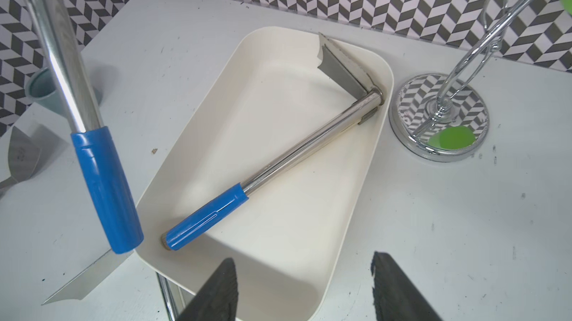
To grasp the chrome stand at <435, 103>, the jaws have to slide right.
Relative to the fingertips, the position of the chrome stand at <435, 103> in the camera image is higher.
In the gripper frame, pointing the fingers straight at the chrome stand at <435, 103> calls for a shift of 240 mm right and 54 mm down.
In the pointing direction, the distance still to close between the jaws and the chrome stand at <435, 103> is 301 mm.
